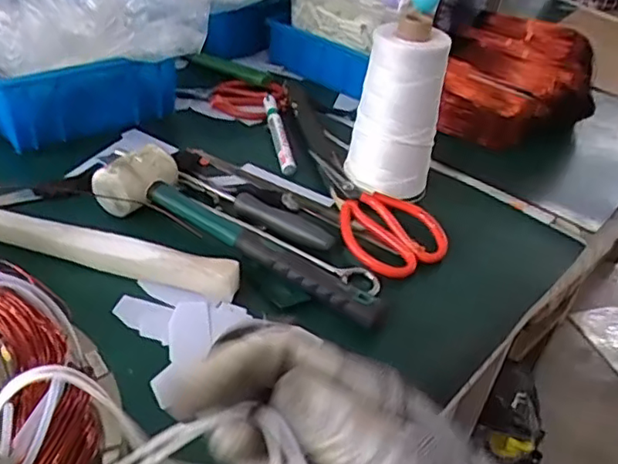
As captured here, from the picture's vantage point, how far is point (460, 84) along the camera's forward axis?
731 mm

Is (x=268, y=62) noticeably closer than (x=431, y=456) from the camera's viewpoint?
No

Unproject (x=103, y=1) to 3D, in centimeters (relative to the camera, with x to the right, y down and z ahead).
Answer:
(-21.4, -24.0, 63.7)

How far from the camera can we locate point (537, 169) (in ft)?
2.474

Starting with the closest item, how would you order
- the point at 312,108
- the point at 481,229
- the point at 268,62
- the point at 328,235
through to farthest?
1. the point at 328,235
2. the point at 481,229
3. the point at 312,108
4. the point at 268,62

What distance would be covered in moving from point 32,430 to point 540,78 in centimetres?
68.6

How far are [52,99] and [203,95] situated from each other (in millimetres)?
196

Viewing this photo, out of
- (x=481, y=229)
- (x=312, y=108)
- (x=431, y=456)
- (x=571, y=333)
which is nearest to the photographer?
(x=431, y=456)

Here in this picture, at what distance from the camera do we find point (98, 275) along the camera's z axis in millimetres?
492

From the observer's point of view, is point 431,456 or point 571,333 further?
point 571,333

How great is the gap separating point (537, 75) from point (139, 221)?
1.609 ft

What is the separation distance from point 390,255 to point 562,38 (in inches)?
19.03

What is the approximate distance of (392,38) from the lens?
536 millimetres

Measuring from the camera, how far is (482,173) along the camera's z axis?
694mm

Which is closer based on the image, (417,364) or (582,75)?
(417,364)

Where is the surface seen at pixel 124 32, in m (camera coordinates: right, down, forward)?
(-0.186, -0.201, 0.618)

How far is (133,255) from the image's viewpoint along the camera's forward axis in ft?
1.572

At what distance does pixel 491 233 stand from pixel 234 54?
439 millimetres

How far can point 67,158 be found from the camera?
65.1cm

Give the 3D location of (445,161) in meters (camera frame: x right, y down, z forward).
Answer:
(0.155, -0.080, 0.690)

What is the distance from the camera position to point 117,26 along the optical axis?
2.021ft

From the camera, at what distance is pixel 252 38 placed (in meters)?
0.810

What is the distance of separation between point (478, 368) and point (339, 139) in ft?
1.067
